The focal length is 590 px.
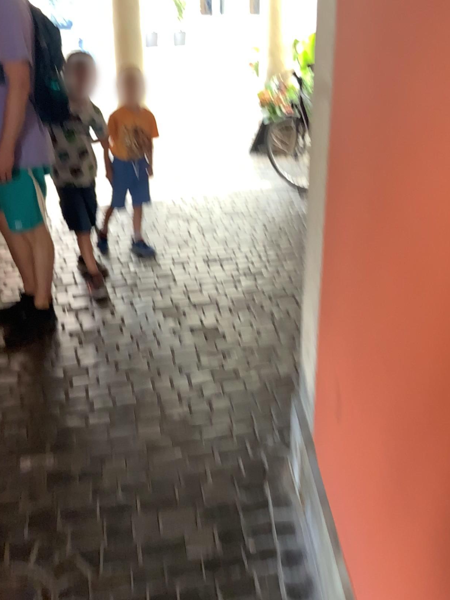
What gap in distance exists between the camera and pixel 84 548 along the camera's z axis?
1.75 metres

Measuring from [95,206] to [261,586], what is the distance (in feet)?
7.71

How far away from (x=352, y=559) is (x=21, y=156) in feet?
6.67

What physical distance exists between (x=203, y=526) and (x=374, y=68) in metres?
1.42

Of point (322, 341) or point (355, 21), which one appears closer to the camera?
point (355, 21)

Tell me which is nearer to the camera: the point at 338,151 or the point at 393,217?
the point at 393,217

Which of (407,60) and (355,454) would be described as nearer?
(407,60)

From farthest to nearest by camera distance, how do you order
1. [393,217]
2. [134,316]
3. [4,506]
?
[134,316] → [4,506] → [393,217]

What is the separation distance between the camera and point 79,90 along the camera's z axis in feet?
10.2

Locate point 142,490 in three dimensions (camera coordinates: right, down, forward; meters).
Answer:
(-0.27, 0.63, 1.96)

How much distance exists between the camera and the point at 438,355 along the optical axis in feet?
2.49

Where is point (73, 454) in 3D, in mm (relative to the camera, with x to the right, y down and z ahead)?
(-538, 550, 2131)

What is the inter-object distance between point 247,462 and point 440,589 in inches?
52.5

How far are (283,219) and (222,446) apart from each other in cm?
276

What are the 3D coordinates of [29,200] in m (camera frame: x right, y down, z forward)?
(-0.85, -0.43, 2.61)

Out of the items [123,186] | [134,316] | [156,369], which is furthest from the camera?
[123,186]

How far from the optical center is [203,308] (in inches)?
127

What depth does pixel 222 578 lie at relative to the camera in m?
1.66

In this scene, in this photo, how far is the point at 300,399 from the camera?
185cm

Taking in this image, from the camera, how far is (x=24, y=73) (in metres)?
2.29

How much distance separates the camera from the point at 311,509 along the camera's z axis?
155cm

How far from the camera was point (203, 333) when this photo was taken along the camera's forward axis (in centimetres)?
297

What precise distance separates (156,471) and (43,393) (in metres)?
0.72
